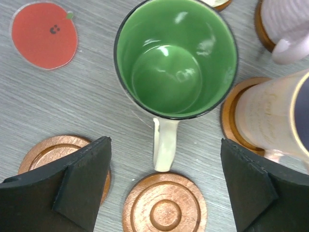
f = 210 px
### Can you tell how far the green-inside mug near (177,58) is from the camera? (in cm) Roughly is fine.
27 cm or so.

### Can you tell how far the spot at pixel (223,155) is from the camera? (in cm) Roughly is fine.
14 cm or so.

### Can you tell how far the spot at pixel (126,156) is from the camera? (in cm) Roughly is fine.
27 cm or so.

### Can you tell how far the spot at pixel (261,193) is from the camera? (in cm) Roughly is fine.
8 cm or so.

### Can you tell how far the spot at pixel (33,127) is from the camera? (in cm) Roughly is fine.
27 cm or so.

### Can you tell how far the spot at pixel (190,21) is from the camera? (in cm) Roughly is fine.
19 cm or so.

### How far does the spot at pixel (181,13) lie from the point of view of this shot? (in cm) Roughly is fine.
I'd estimate 18 cm.

### How far is the green-inside mug near (177,58) to the spot at pixel (261,193)? (in cm) Roughly is fine.
Just about 21 cm.

